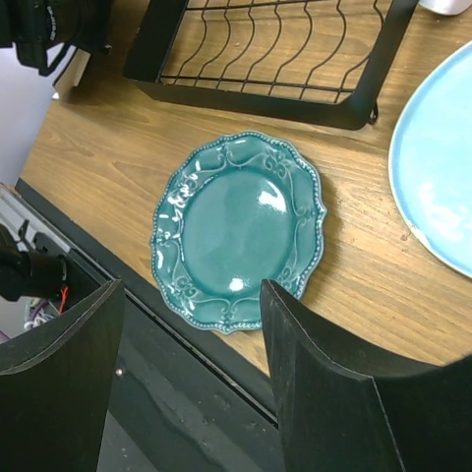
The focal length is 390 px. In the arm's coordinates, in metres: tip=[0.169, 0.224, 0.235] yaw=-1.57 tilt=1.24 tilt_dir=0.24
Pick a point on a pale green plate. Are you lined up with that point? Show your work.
Pale green plate: pixel (239, 215)
Where the gripper would land if lowered vertically: (352, 321)
Error right in the picture ~ -0.098 m
Error up in the picture ~ 0.113 m
Picture right, in the arm's axes = (cos(yaw), sin(yaw)) = (cos(-1.57), sin(-1.57)) = (0.001, -1.000)
Picture up, in the arm's axes = (-sin(yaw), cos(yaw)) = (1.000, 0.001)
Move = error right * picture right + error up * picture up = -0.098 * (0.001, -1.000) + 0.113 * (1.000, 0.001) = (0.113, 0.098) m
Goal = tip + move = (0.169, 0.224) + (0.113, 0.098) = (0.282, 0.322) m
Distance to move = sqrt(0.113**2 + 0.098**2) = 0.150 m
Lined up (within 0.02 m)? 0.150 >= 0.02, so no
